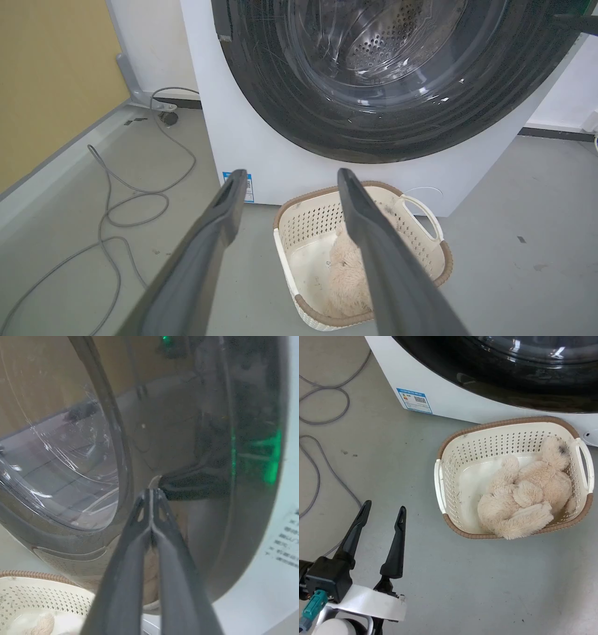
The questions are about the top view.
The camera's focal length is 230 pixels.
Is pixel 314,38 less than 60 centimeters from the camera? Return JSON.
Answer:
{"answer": true}
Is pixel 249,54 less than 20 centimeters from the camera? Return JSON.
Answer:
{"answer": false}
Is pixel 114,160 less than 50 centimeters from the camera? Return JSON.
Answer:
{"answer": false}
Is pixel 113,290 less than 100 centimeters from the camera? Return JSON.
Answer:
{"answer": true}
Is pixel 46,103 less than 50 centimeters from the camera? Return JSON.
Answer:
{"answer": false}
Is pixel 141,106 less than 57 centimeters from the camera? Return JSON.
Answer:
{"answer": false}
